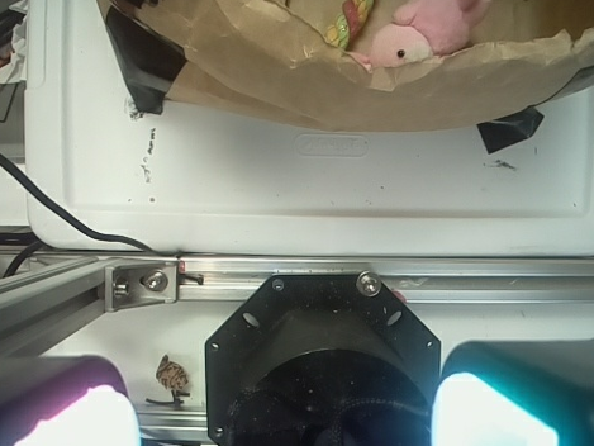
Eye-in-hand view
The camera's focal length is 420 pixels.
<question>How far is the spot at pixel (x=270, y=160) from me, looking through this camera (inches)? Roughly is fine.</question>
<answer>From the lens, the spot at pixel (x=270, y=160) is about 11 in away.</answer>
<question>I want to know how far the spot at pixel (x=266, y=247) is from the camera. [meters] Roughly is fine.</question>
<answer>From the viewpoint of this photo, the spot at pixel (x=266, y=247) is 0.29 m away.</answer>
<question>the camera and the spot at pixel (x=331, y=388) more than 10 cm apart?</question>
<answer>yep</answer>
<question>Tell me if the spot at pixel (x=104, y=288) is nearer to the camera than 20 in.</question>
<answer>yep</answer>
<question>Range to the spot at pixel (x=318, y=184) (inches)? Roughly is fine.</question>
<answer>Looking through the camera, the spot at pixel (x=318, y=184) is about 11 in away.</answer>
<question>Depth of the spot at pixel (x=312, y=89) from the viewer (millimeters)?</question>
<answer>The spot at pixel (x=312, y=89) lies at roughly 169 mm from the camera.</answer>
